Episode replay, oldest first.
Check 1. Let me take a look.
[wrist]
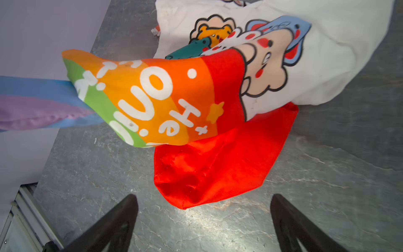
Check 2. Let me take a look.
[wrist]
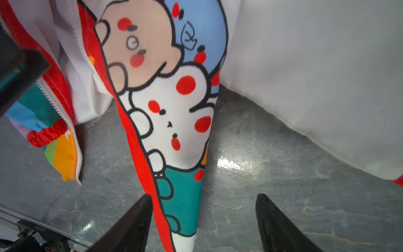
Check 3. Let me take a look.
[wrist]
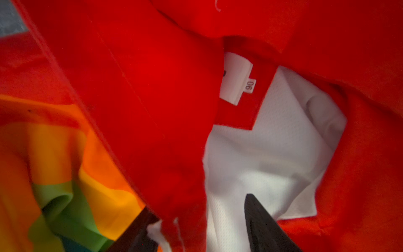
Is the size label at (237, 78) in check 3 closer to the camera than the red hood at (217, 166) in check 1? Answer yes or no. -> yes
